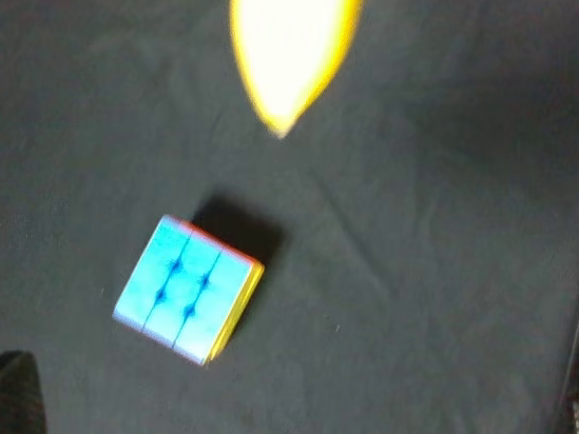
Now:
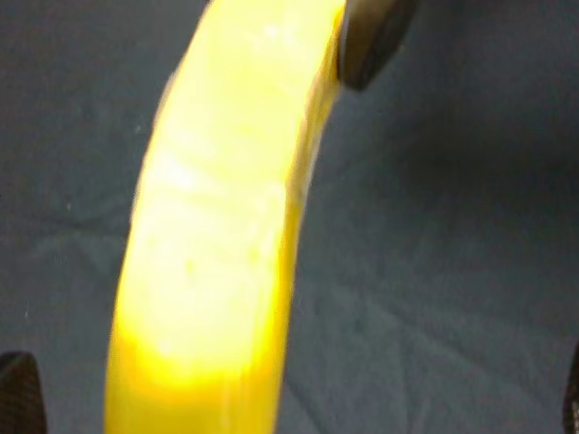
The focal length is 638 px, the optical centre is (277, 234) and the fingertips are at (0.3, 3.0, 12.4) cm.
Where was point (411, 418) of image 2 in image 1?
[420, 213]
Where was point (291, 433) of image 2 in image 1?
[314, 220]
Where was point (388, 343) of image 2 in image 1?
[406, 148]
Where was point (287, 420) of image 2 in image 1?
[312, 208]
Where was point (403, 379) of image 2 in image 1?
[415, 181]
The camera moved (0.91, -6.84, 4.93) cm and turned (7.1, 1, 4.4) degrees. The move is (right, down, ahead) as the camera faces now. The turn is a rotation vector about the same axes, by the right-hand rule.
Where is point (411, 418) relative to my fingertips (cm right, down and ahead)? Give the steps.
In image 1: (420, 213)
Lens distortion: small
Corrected for the turn = (420, 213) rotated by (-7.1, -1, -4.4) degrees = (410, 282)
Shift in y = 282 - 418 = -136 px
Pixels from centre = 282 - 234 = 48 px
Depth = (focal length × move down - pixels from centre × move ahead) / shift = (638 × (-6.84) - 48 × 4.93) / (-136) = (-4363.92 - 236.64) / (-136) = -4600.56 / (-136) = 33.8 cm
Right of the camera = (x - centre x) × depth / focal length = (411 - 277) × 33.8 / 638 = 7.1 cm
Down from the camera = (y - centre y) × depth / focal length = (418 - 234) × 33.8 / 638 = 9.7 cm
Offset = (right, down, depth) - fingertips = (7.1, 9.7, 33.8) - (0.3, 3.0, 12.4) = (6.8, 6.7, 21.4) cm
Between the fingers? no
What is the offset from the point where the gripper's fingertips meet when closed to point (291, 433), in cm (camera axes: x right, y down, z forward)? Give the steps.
In image 1: (314, 220)
Lens distortion: small
Corrected for the turn = (314, 220) rotated by (-7.1, -1, -4.4) degrees = (305, 297)
Shift in y = 297 - 433 = -136 px
Pixels from centre = 297 - 234 = 63 px
Depth = (focal length × move down - pixels from centre × move ahead) / shift = (638 × (-6.84) - 63 × 4.93) / (-136) = (-4363.92 - 310.59) / (-136) = -4674.51 / (-136) = 34.4 cm
Right of the camera = (x - centre x) × depth / focal length = (291 - 277) × 34.4 / 638 = 0.8 cm
Down from the camera = (y - centre y) × depth / focal length = (433 - 234) × 34.4 / 638 = 10.7 cm
Offset = (right, down, depth) - fingertips = (0.8, 10.7, 34.4) - (0.3, 3.0, 12.4) = (0.5, 7.7, 22.0) cm
Between the fingers? no
